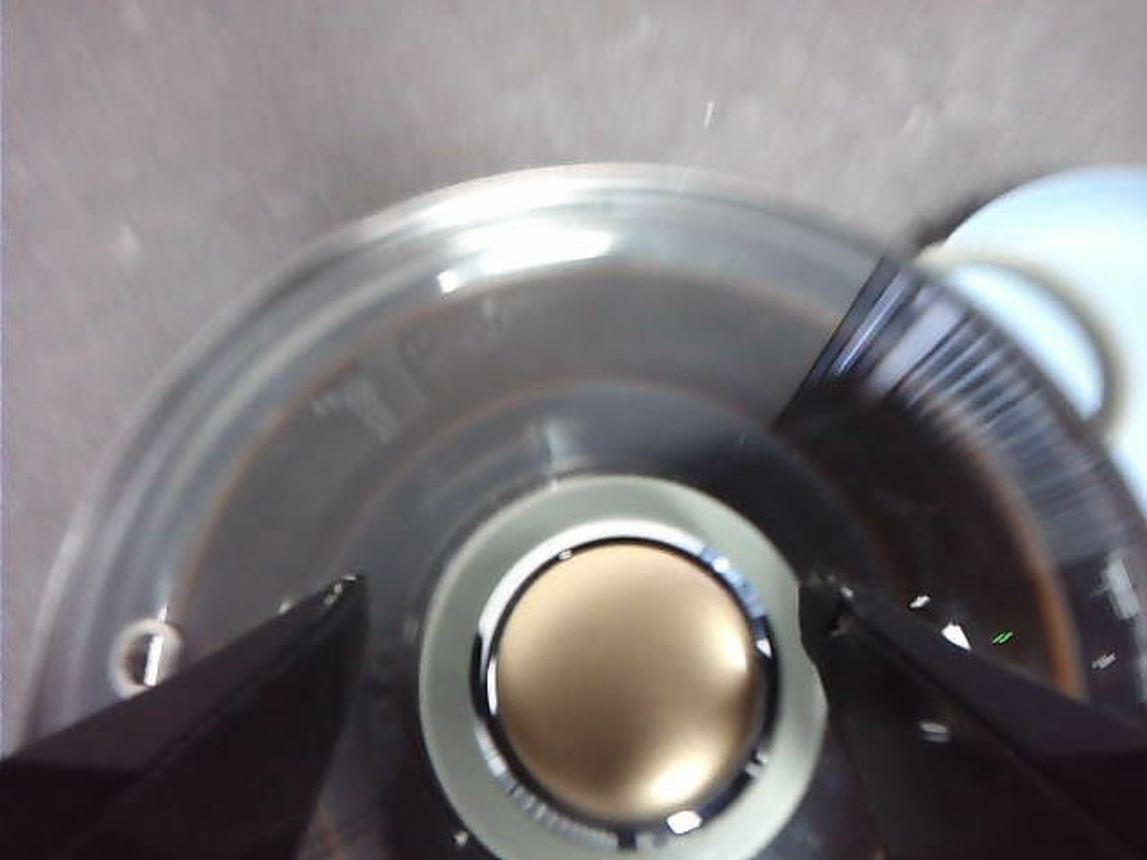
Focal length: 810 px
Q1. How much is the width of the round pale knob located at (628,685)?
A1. 38 mm

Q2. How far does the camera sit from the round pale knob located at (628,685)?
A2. 117 mm

